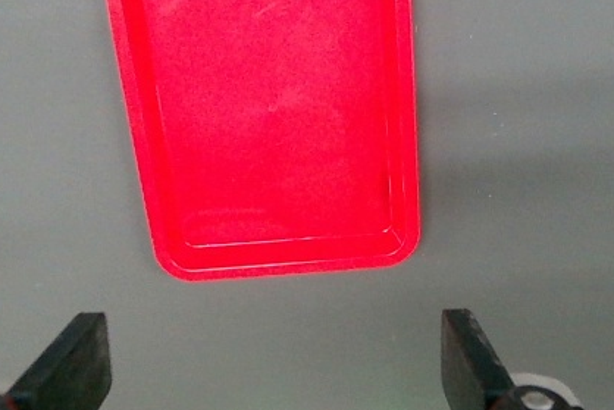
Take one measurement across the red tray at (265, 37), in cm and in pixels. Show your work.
Real span ≈ 26.7 cm
Edges: (128, 113), (413, 86)
Span in pixels = √((413 − 128)² + (113 − 86)²) = 286 px
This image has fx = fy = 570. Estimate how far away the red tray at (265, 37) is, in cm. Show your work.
Depth = focal length × real span ÷ span in pixels = 570 × 26.7 ÷ 286 = 53.2 cm
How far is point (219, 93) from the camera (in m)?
0.550
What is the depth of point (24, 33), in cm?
53.5
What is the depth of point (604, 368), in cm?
63.9
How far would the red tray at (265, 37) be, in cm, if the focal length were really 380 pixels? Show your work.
Depth = focal length × real span ÷ span in pixels = 380 × 26.7 ÷ 286 = 35.5 cm
